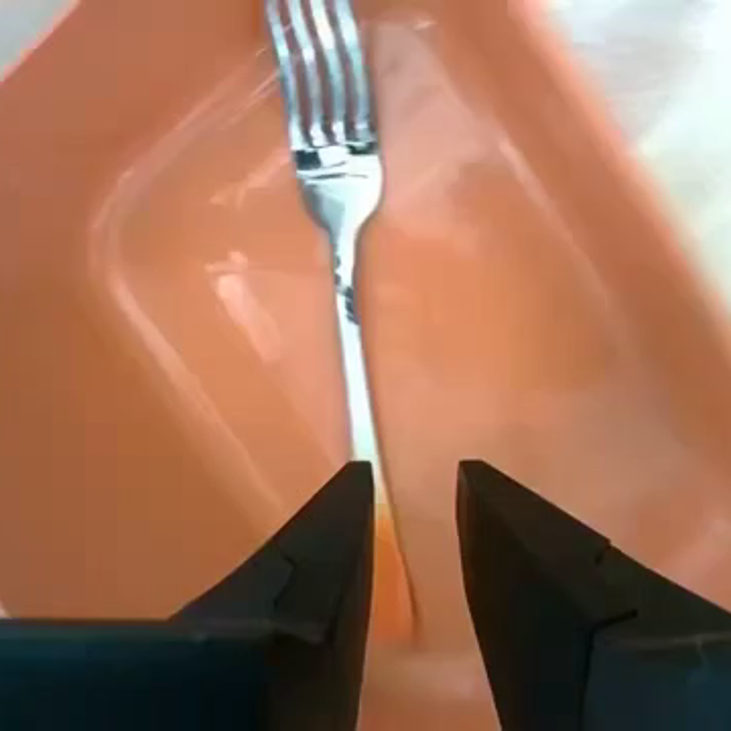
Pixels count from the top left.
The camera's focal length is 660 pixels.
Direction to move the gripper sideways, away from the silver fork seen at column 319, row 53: right.
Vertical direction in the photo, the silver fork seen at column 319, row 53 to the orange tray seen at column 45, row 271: down.
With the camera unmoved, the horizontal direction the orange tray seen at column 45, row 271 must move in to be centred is right.
